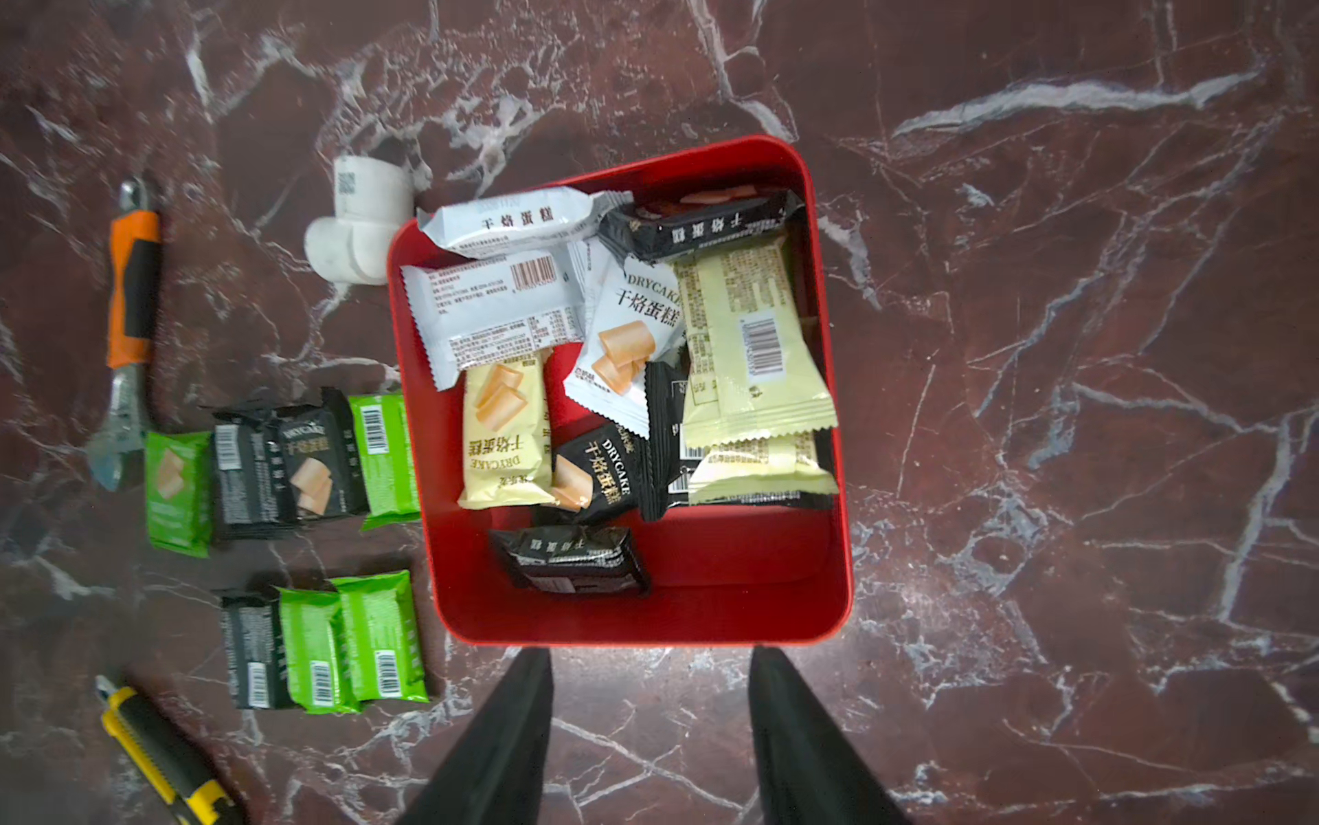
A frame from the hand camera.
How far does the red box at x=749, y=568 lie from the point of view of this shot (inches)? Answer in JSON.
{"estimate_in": 9.4}
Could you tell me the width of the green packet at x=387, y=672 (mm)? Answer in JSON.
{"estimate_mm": 46}
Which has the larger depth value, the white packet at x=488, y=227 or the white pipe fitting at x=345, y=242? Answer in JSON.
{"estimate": "white pipe fitting"}
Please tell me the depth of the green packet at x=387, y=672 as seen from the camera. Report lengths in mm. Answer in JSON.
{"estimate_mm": 282}
